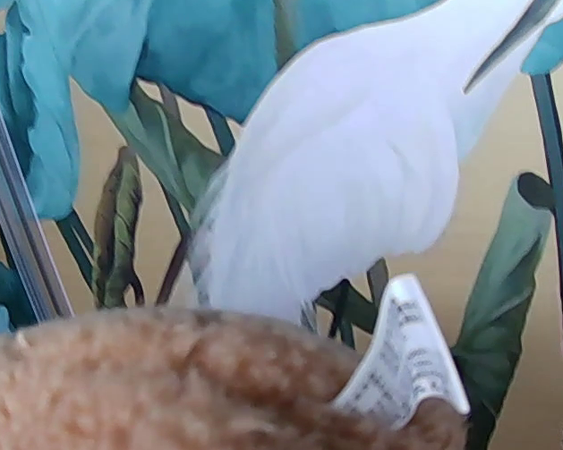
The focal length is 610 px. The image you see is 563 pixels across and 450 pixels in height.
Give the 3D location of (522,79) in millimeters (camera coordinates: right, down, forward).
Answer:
(185, -107, 410)

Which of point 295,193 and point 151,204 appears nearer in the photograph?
point 295,193

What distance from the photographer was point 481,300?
49.8cm

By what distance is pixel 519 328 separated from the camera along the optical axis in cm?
49.1

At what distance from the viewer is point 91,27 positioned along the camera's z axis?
0.545m

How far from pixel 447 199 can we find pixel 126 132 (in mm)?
318

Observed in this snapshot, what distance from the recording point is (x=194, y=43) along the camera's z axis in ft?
1.675

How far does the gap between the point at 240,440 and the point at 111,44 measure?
1.747 feet

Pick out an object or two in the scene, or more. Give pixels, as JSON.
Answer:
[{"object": "white printed tag", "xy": [408, 358]}]

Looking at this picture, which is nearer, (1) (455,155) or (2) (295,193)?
(1) (455,155)

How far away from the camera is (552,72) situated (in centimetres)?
39.8

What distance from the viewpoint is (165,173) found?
585 millimetres

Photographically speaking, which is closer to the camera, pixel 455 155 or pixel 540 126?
pixel 540 126

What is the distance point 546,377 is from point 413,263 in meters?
0.168

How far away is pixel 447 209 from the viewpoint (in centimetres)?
48.0

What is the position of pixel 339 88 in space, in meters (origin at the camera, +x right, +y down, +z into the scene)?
(0.050, -0.109, 0.477)

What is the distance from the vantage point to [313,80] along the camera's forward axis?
1.582 ft

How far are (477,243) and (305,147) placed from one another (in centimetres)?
16.8
